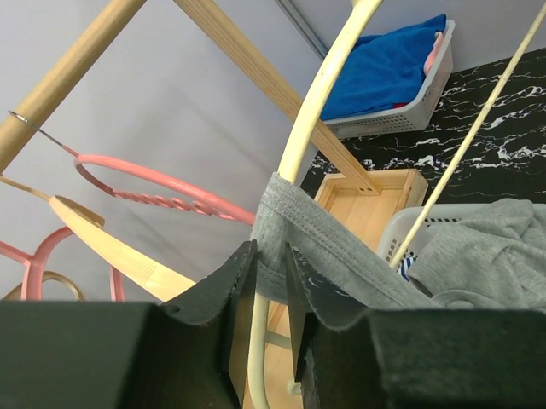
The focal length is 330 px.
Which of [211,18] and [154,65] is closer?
[211,18]

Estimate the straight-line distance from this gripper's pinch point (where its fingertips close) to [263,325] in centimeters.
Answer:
4.3

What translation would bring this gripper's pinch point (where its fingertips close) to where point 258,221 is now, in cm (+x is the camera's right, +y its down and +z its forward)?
(-0.5, -1.3, 0.1)

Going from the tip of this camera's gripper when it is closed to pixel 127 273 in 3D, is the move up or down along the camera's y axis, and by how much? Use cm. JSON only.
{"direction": "down", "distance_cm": 3.5}

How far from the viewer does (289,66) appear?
0.906 m

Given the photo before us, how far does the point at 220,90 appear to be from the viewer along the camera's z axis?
78.3cm

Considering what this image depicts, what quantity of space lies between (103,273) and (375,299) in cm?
61.5

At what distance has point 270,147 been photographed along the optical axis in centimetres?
88.1

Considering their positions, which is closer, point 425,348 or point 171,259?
point 425,348

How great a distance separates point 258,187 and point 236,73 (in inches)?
11.22

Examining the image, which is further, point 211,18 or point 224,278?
point 211,18

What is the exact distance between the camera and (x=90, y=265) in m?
0.635

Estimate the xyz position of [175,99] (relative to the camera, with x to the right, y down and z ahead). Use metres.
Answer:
(-0.214, -0.235, 0.718)

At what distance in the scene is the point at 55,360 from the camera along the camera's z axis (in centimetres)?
3.0

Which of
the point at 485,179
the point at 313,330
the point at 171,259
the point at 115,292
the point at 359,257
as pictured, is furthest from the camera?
the point at 171,259

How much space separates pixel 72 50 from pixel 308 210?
38.0 centimetres

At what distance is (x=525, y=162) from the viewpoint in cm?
53.8

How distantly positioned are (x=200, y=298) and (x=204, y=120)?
72.9cm

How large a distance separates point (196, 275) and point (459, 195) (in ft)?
1.866

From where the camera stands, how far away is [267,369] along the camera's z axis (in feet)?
2.156

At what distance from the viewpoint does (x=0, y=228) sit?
550mm

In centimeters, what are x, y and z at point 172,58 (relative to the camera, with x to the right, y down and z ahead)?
(-21.8, -32.1, 71.0)

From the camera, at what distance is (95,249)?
0.279m

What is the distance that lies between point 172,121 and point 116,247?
1.646ft

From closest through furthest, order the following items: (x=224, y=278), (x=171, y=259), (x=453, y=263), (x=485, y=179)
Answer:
(x=224, y=278), (x=453, y=263), (x=485, y=179), (x=171, y=259)

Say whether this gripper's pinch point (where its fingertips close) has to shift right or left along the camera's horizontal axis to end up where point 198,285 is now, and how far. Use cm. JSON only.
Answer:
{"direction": "left", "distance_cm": 1.9}

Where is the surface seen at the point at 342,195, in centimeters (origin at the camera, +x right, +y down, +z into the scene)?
(16.2, -2.9, 78.9)
